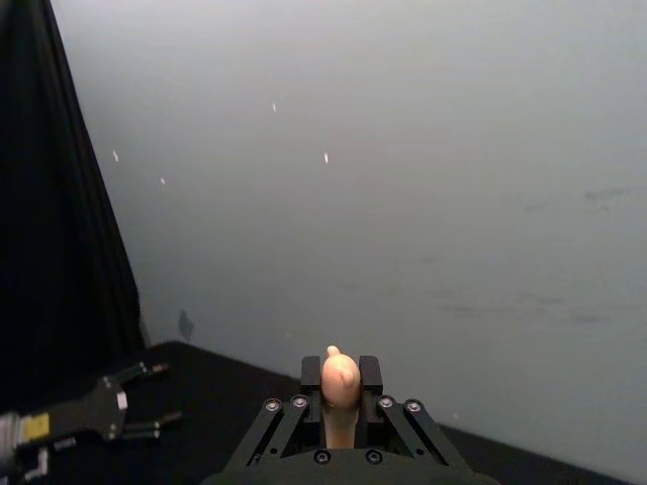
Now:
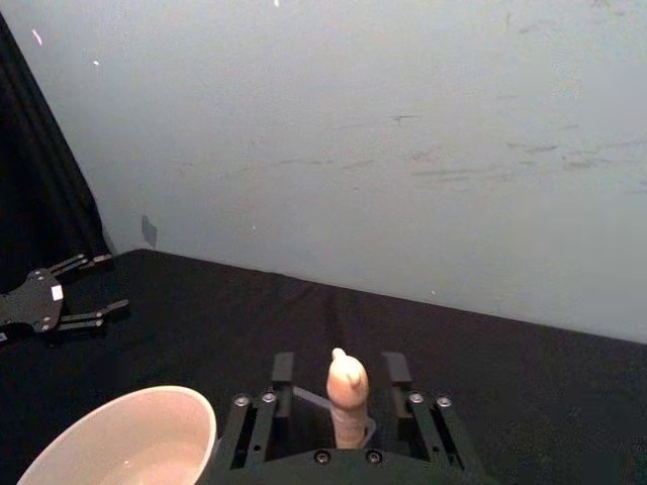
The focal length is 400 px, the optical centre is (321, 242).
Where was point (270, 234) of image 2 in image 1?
[302, 343]
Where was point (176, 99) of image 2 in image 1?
[228, 219]
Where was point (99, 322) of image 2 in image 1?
[157, 433]
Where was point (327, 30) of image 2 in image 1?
[365, 185]
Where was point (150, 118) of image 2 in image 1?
[202, 231]
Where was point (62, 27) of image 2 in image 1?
[137, 152]
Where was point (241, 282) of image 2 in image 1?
[271, 387]
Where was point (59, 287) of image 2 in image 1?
[123, 395]
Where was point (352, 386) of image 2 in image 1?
moved
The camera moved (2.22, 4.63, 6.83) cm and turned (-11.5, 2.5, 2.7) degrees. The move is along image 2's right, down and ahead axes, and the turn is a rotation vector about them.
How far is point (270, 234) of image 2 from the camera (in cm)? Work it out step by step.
Match in image 1: (302, 343)
Lens distortion: small
With the camera's turn undone = (302, 343) rotated by (11.5, -2.5, -2.7) degrees = (288, 262)
Shift in y = 262 - 234 = 28 px
Pixels from centre = 262 - 242 = 20 px
Depth = (focal length × move down - pixels from centre × move ahead) / shift = (400 × 4.63 - 20 × 6.83) / 28 = (1852 - 136.6) / 28 = 1715.4 / 28 = 61.3 cm
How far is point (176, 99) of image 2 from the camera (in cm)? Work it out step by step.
Match in image 1: (228, 219)
Lens distortion: small
With the camera's turn undone = (228, 219) rotated by (11.5, -2.5, -2.7) degrees = (203, 141)
Shift in y = 141 - 99 = 42 px
Pixels from centre = 141 - 242 = -101 px
Depth = (focal length × move down - pixels from centre × move ahead) / shift = (400 × 4.63 - (-101) × 6.83) / 42 = (1852 - (-689.83)) / 42 = 2541.83 / 42 = 60.5 cm
